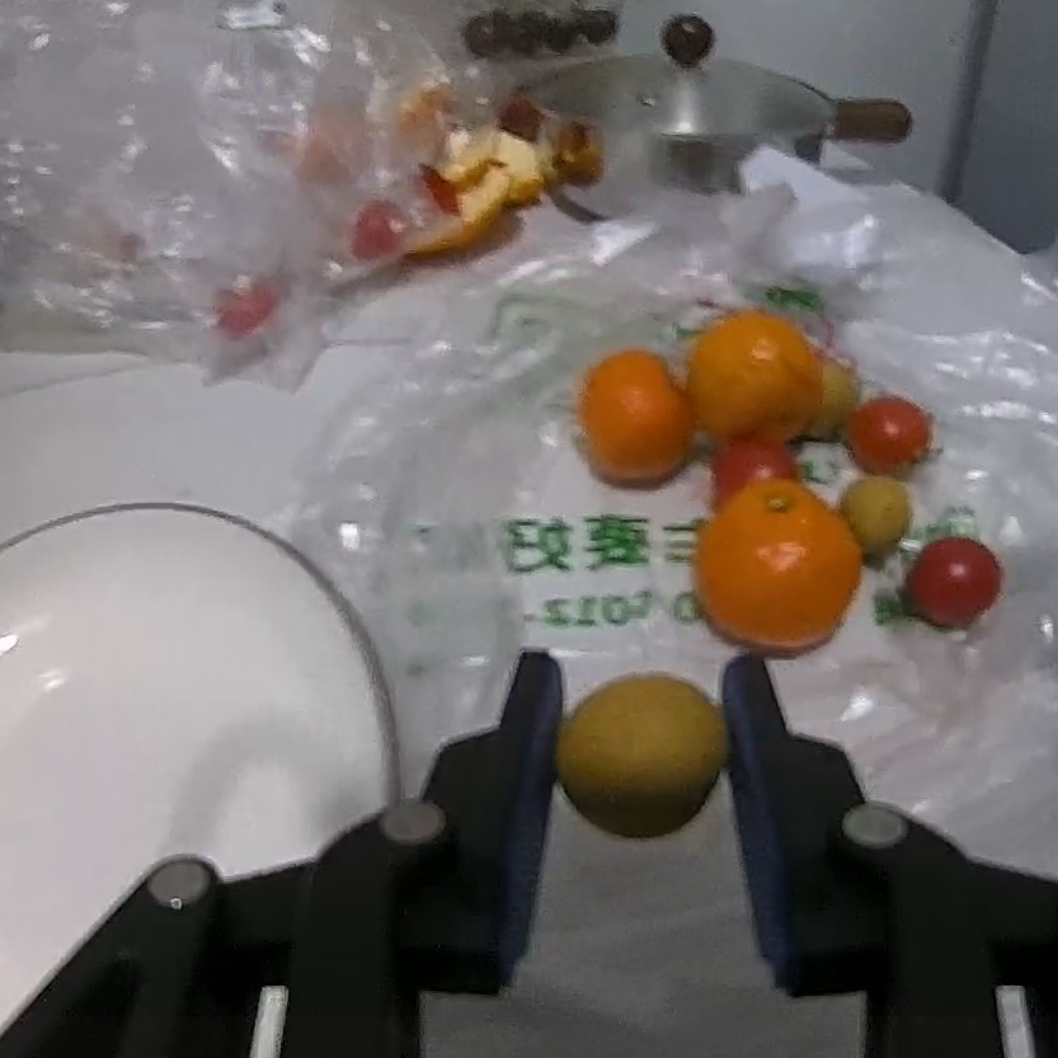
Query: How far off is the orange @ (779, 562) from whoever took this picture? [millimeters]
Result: around 189mm
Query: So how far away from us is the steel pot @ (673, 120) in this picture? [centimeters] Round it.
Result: around 36cm
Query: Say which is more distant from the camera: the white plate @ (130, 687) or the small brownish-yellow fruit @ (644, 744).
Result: the white plate
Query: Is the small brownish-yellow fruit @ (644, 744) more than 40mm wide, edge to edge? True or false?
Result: false
